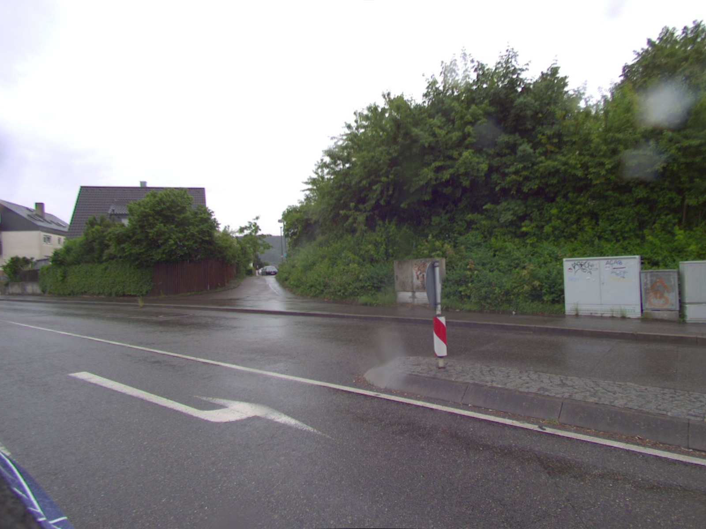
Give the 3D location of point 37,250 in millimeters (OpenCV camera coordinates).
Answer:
(-40157, -1745, 57956)

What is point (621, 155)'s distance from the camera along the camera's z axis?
13.3 metres

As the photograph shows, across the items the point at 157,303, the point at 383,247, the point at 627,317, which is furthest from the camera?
the point at 157,303

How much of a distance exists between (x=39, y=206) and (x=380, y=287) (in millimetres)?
68586

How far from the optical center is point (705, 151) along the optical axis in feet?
41.3

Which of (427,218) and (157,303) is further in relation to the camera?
(157,303)

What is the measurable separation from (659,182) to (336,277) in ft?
38.4

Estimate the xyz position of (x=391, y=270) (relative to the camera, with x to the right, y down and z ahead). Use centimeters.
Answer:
(144, 24, 1648)

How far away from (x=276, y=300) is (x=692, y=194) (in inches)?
611

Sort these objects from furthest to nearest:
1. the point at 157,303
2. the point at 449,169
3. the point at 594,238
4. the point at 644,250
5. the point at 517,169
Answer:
the point at 157,303 → the point at 449,169 → the point at 517,169 → the point at 594,238 → the point at 644,250

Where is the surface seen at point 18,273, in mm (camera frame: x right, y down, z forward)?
(-24805, 622, 33827)

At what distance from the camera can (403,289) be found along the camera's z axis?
15.6 meters

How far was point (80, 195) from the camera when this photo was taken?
39.2 metres

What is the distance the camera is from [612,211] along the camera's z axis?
14.2 meters

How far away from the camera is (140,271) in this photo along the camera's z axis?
23308 millimetres

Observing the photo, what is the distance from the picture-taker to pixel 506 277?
43.4ft

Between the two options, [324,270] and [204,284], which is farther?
[204,284]

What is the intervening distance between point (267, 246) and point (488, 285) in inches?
1491

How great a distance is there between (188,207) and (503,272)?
17.2 m

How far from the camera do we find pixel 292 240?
33941 millimetres

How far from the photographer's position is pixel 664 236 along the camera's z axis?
43.3 ft

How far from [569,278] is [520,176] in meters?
4.59

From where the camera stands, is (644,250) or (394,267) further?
(394,267)
